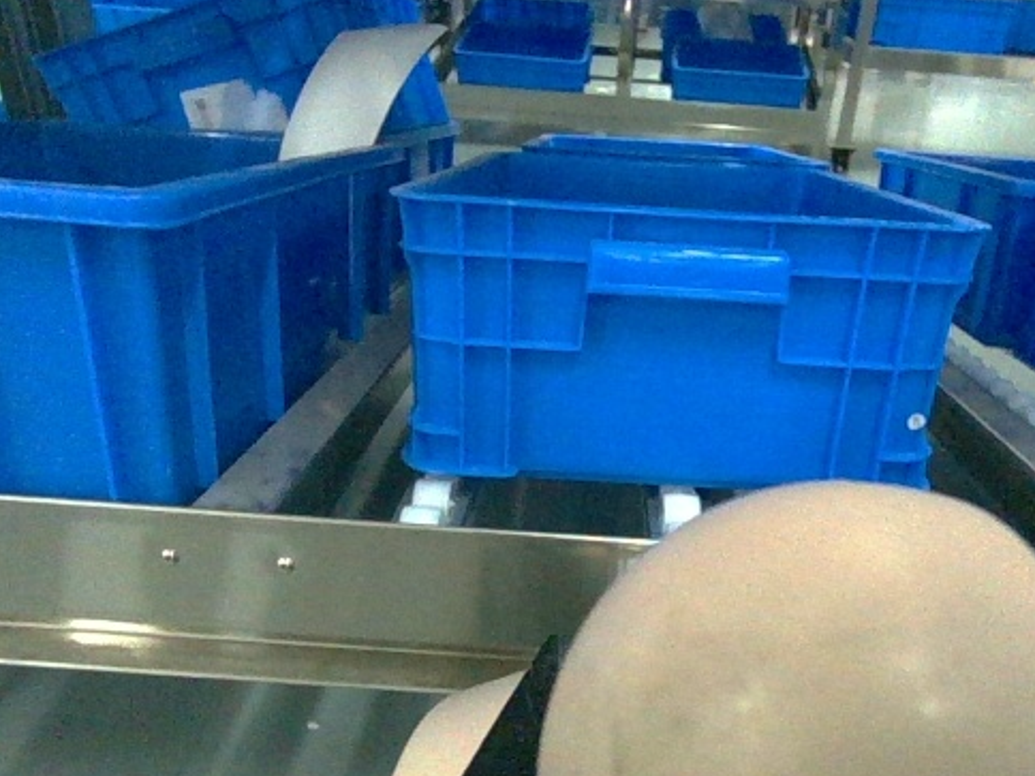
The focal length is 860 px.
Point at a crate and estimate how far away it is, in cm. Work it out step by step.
Location: (644, 313)
Edges: (415, 301), (949, 326)
Size in pixels = √((949 − 415)² + (326 − 301)²) = 535 px
True size ≈ 28.8 cm
Depth = focal length × true size / size in pixels = 860 × 28.8 / 535 = 46.3 cm
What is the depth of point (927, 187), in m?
0.892
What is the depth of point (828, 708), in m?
0.070
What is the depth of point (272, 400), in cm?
53.0
